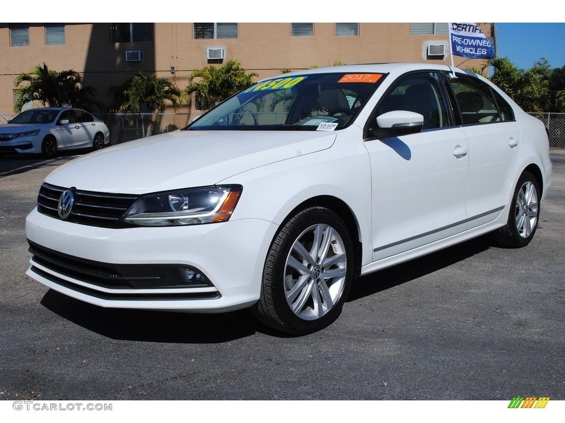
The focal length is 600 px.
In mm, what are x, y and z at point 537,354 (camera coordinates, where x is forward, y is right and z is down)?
(3443, 1454, 819)

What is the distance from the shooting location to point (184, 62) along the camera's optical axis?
23.1m

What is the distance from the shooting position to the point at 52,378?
316cm

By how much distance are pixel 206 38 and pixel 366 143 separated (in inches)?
787

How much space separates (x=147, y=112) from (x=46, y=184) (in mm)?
19127

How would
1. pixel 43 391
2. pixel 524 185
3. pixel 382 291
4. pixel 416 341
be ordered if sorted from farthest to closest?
pixel 524 185 > pixel 382 291 > pixel 416 341 > pixel 43 391

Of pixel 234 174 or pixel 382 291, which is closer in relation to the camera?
pixel 234 174

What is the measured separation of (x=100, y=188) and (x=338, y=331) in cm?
169

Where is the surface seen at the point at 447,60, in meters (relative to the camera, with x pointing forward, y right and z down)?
(21.23, 5.79, -5.30)

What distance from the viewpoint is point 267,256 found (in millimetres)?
3383

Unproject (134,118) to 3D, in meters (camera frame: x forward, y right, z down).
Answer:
(21.58, -5.29, -3.34)

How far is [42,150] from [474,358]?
14.5 m

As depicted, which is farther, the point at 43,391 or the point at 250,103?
the point at 250,103

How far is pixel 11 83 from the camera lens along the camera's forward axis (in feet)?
80.9

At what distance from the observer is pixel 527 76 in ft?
63.1

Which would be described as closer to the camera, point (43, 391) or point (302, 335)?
point (43, 391)

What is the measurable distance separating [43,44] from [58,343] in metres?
23.2

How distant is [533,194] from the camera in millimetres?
5902

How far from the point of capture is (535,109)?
19.3 meters

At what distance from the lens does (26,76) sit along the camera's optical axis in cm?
2220

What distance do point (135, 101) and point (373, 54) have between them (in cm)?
866

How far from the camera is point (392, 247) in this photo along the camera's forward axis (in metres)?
4.21

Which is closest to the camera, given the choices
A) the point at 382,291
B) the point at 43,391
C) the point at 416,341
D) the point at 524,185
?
the point at 43,391
